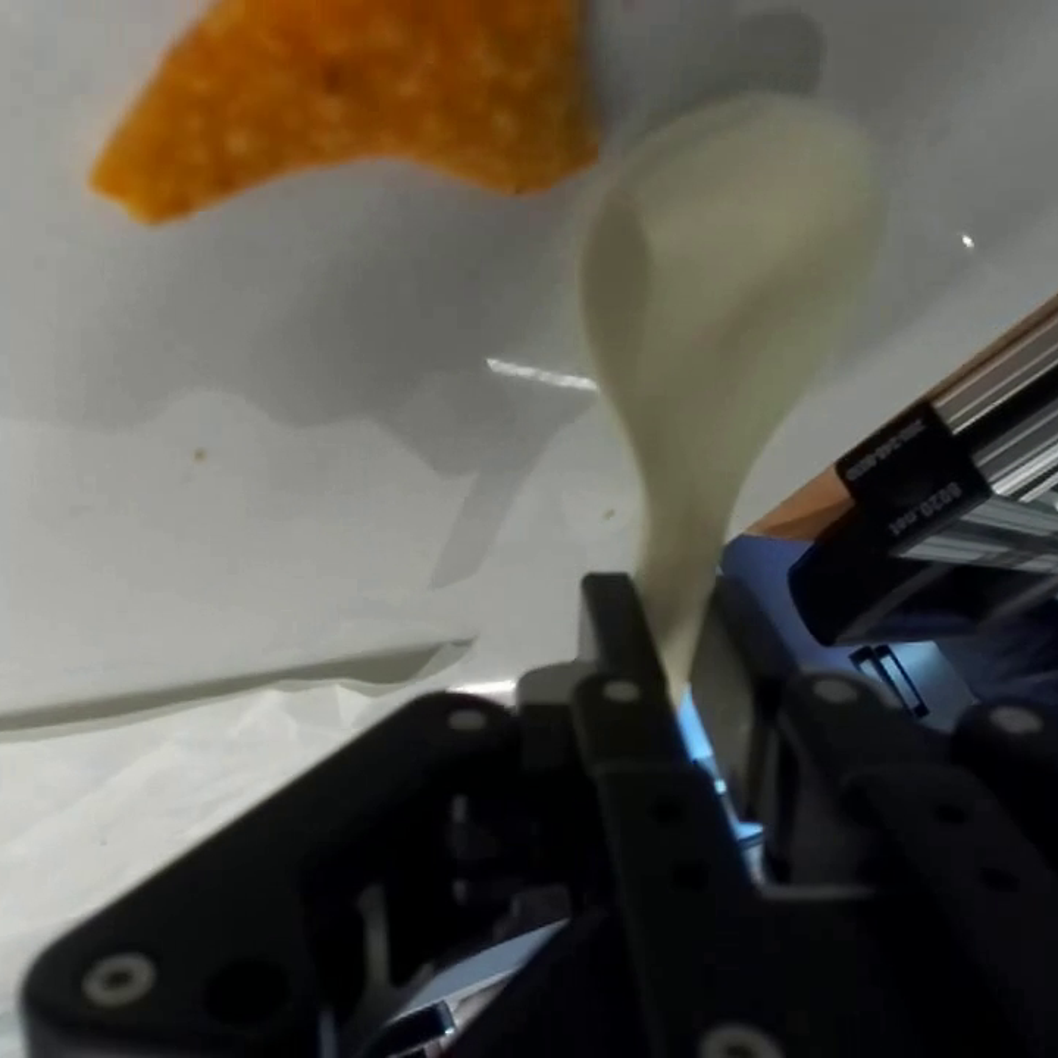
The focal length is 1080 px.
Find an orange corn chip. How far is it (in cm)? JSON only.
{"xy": [385, 97], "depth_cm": 9.9}
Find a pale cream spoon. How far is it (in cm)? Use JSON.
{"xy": [729, 259], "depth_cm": 14.0}
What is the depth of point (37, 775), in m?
0.197
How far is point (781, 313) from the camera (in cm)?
14.7
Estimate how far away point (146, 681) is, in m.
0.187
